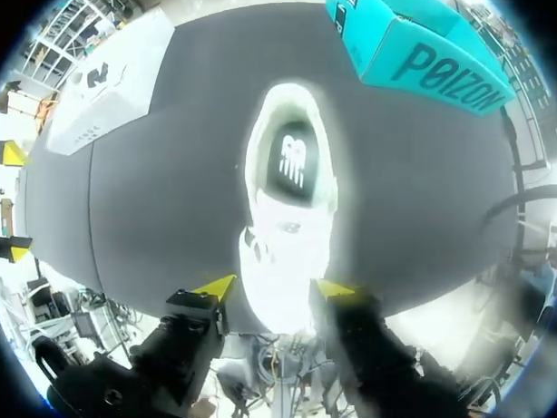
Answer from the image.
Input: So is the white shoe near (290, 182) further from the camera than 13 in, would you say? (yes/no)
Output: No
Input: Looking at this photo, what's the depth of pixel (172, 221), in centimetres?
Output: 26.9
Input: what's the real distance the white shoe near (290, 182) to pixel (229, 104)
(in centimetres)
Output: 16.9
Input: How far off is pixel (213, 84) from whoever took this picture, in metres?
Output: 0.265
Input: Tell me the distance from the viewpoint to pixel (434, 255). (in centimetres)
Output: 24.6
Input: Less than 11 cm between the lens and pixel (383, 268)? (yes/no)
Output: No
